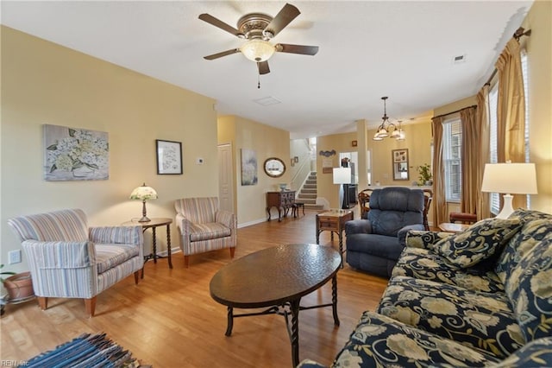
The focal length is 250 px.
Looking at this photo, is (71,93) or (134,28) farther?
(71,93)

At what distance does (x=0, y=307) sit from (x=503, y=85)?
5.40m

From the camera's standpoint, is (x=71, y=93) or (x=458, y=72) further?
(x=458, y=72)

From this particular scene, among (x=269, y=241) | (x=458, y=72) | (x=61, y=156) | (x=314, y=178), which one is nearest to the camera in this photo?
(x=61, y=156)

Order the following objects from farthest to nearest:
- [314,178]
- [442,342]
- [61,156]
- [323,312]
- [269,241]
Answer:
1. [314,178]
2. [269,241]
3. [61,156]
4. [323,312]
5. [442,342]

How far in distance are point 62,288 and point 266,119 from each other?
16.8 ft

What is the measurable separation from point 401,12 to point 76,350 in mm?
3753

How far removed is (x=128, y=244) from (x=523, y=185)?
12.3 feet

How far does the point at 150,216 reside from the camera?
3.68m

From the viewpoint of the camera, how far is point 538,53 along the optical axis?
2.11m

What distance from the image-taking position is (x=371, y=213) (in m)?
3.38

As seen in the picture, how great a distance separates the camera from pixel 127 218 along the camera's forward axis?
341 cm

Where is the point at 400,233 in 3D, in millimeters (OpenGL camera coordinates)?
(1285, -511, -2527)

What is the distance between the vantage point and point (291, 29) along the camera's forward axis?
8.19ft

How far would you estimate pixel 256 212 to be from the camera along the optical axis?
6531 millimetres

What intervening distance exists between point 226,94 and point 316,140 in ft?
16.7

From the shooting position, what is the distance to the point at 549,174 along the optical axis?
2002 millimetres

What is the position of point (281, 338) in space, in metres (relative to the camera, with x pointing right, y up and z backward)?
(0.04, -1.15, -1.83)

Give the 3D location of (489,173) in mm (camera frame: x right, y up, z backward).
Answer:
(1921, 97, -2205)

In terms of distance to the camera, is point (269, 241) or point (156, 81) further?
point (269, 241)

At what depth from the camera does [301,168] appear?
34.9ft

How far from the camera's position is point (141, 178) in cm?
357

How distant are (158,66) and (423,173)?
19.6 ft
